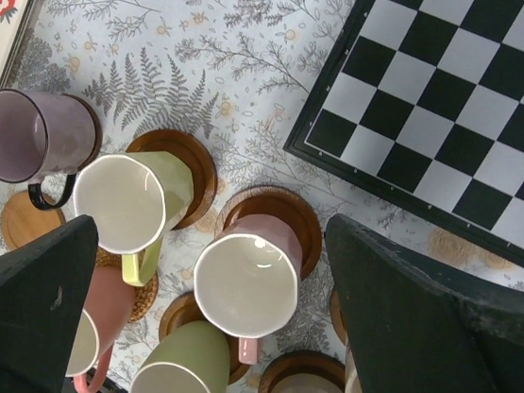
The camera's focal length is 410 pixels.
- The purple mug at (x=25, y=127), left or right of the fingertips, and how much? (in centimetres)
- 21.1 centimetres left
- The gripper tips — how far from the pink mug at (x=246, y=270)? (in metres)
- 0.249 metres
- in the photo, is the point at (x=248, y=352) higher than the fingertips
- No
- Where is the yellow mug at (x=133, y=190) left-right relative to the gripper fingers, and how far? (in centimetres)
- 7.7 centimetres left
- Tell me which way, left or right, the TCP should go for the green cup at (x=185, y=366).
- Left
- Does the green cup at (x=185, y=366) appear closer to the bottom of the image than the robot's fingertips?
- Yes
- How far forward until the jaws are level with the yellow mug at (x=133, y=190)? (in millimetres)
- 160 millimetres
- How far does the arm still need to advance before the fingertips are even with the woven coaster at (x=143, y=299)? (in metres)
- 0.105 metres
